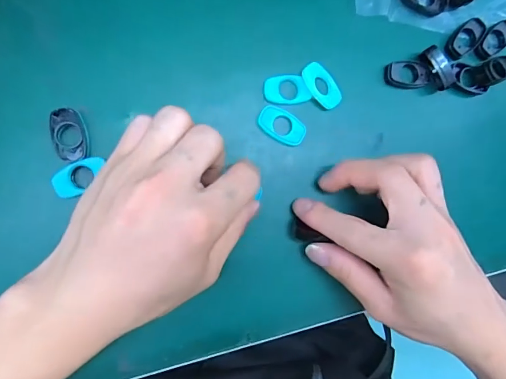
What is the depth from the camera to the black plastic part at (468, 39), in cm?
27.3
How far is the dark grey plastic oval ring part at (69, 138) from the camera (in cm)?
23.0
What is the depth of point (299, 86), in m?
0.250
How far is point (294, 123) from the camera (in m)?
0.250
